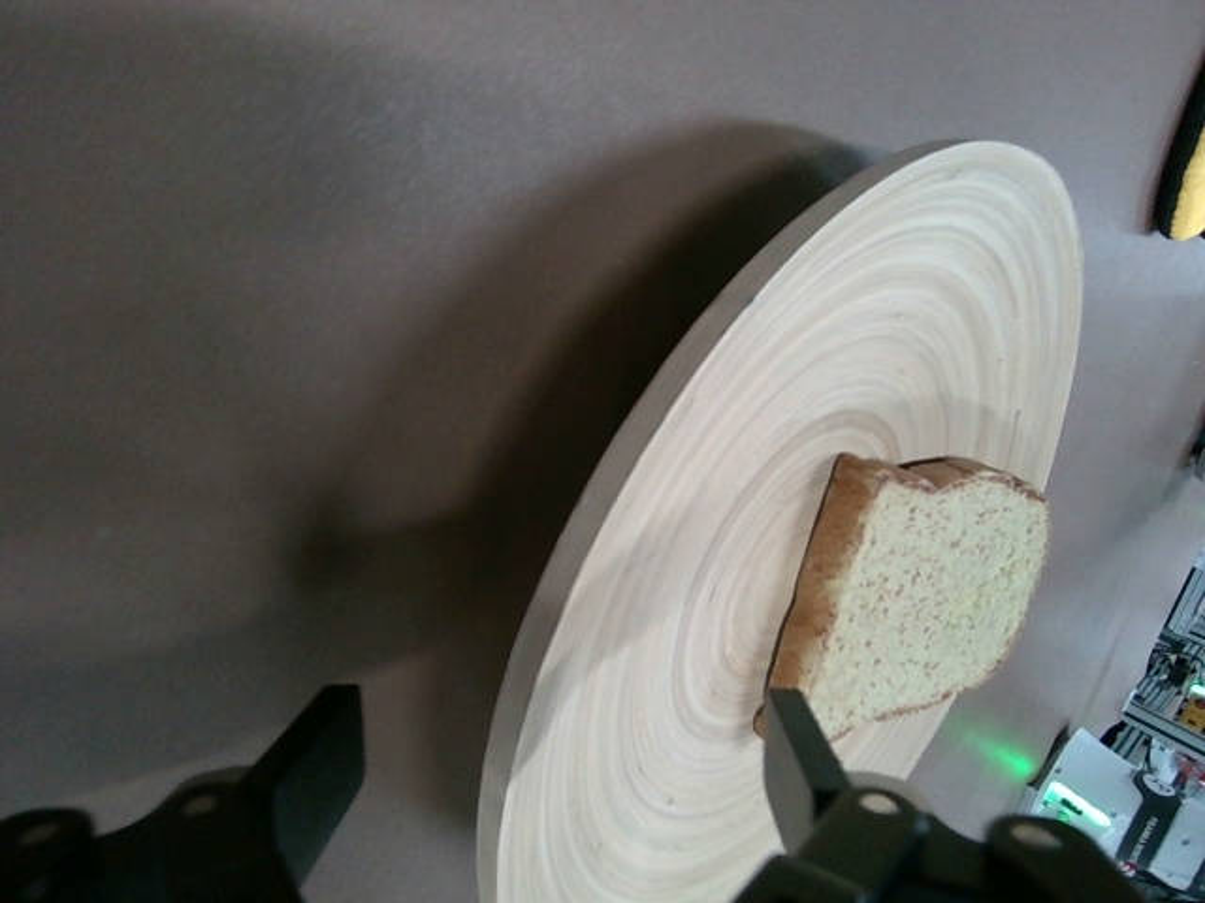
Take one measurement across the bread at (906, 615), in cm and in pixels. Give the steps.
Actual span ≈ 11.3 cm
Edge pixels: (872, 721), (956, 460)
Span in pixels = sqrt((956 - 872)^2 + (721 - 460)^2) = 274 px
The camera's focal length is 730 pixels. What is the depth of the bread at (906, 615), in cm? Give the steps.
Distance = focal length * actual span / span in pixels = 730 * 11.3 / 274 = 30.1 cm
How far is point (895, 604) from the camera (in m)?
0.282
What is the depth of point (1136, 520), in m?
0.820
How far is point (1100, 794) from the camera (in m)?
1.001
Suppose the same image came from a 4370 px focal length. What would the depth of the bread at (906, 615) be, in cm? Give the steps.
Distance = focal length * actual span / span in pixels = 4370 * 11.3 / 274 = 180.2 cm
